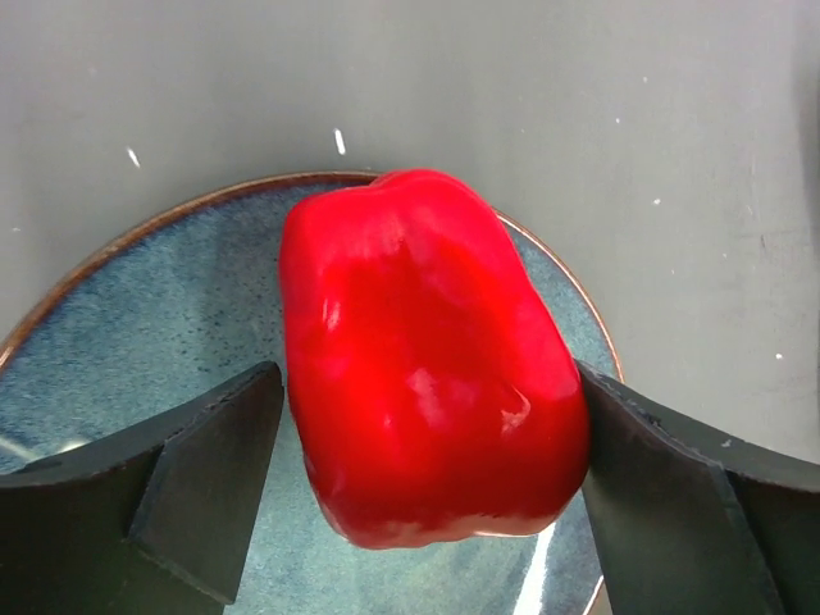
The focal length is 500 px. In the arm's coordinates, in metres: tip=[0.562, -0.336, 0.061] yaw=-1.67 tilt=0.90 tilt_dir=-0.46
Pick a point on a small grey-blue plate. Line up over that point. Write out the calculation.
Small grey-blue plate: at (172, 310)
Spot straight below the gripper: (419, 372)
Error right in the image: about -0.067 m
Error up in the image: about 0.019 m
Image right, in the arm's axes = (cos(yaw), sin(yaw)) = (cos(-1.67), sin(-1.67)) = (-0.099, -0.995)
Image up, in the arm's axes = (-sin(yaw), cos(yaw)) = (0.995, -0.099)
Move = error right * image right + error up * image up = -0.067 * (-0.099, -0.995) + 0.019 * (0.995, -0.099) = (0.026, 0.065) m
New position = tip + move = (0.562, -0.336) + (0.026, 0.065) = (0.588, -0.271) m
Length of the move = sqrt(0.026^2 + 0.065^2) = 0.070 m
Lined up to begin with (within 0.02 m)? 0.070 >= 0.02, so no
